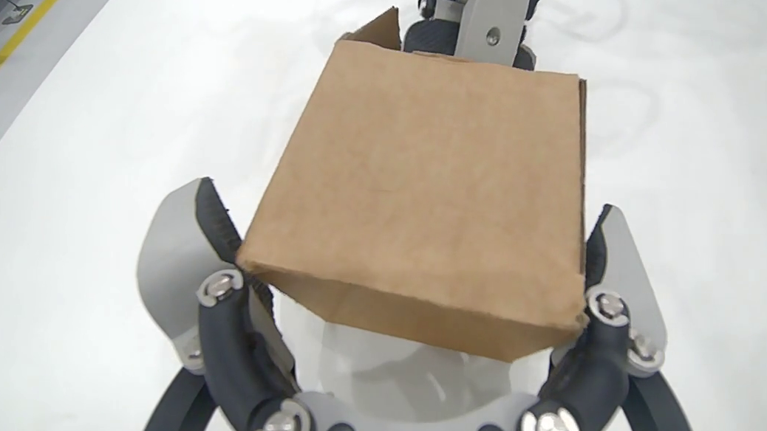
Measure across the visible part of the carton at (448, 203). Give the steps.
True span ≈ 8.0 cm
Edge pixels: (273, 176), (582, 225)
Apparent span = √((582 − 273)² + (225 − 176)²) = 313 px
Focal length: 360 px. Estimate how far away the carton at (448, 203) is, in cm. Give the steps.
Depth = focal length × true span ÷ apparent span = 360 × 8.0 ÷ 313 = 9.2 cm
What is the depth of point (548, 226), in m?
0.087
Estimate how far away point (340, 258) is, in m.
0.080
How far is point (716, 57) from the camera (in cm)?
23.0
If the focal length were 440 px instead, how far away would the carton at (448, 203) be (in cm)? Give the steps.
Depth = focal length × true span ÷ apparent span = 440 × 8.0 ÷ 313 = 11.2 cm
